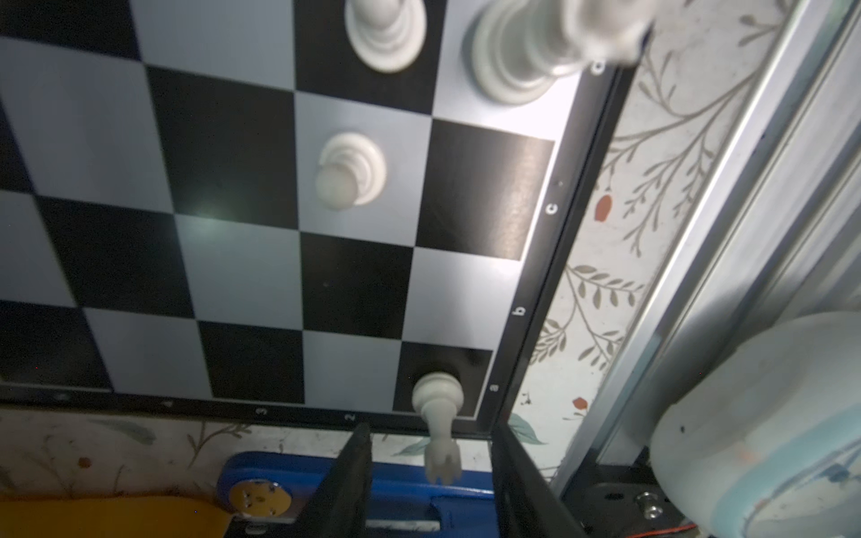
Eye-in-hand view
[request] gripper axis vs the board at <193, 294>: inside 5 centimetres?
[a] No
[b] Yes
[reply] [a] No
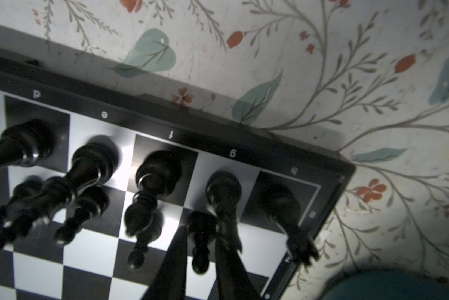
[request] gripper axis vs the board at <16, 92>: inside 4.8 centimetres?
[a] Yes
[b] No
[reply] [b] No
